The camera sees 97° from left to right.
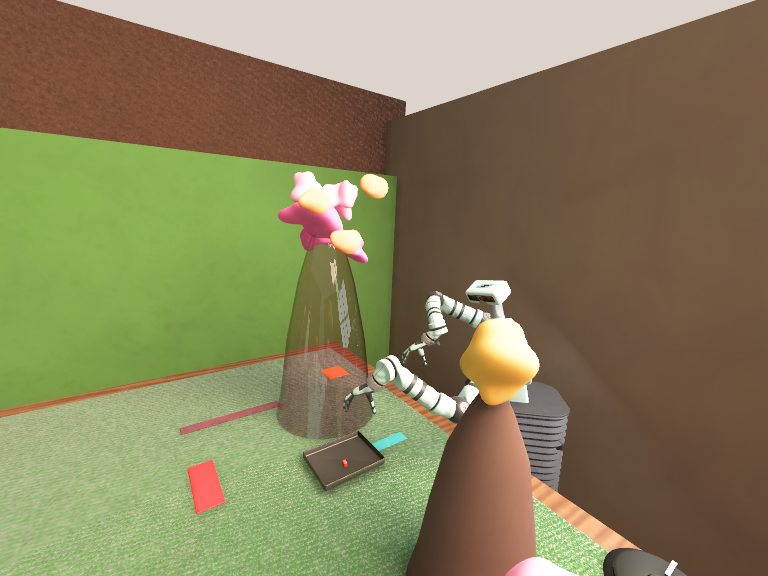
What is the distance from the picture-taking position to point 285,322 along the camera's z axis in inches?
98.10

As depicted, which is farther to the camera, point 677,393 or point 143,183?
point 143,183

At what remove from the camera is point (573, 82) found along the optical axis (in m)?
1.65

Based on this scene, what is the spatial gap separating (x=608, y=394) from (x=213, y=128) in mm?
2698

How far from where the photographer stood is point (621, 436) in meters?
1.61

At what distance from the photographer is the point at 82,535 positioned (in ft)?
3.04

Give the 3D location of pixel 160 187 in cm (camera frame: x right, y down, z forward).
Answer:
(-125.3, -56.4, 190.4)

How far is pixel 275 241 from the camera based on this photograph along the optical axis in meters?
2.33

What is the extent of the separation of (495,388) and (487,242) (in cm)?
161.6

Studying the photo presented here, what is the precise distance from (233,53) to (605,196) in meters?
2.30

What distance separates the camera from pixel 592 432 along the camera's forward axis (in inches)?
67.81

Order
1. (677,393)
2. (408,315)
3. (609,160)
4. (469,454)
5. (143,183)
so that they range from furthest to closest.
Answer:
(408,315), (143,183), (609,160), (677,393), (469,454)

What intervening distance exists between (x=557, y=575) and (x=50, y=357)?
7.794 ft

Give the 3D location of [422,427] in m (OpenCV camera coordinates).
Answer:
(0.166, 0.601, 1.463)

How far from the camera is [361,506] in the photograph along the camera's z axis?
105.5 centimetres

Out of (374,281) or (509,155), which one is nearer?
(509,155)

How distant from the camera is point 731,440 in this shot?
130.5cm

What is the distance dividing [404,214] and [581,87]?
1.44 meters

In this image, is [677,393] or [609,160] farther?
[609,160]

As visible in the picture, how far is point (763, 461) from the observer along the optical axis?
1.24m

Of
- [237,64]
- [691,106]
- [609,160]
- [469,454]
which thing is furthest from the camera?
[237,64]

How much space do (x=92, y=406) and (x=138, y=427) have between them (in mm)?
330

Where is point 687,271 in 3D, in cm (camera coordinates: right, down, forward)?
(122.1, -6.6, 136.5)
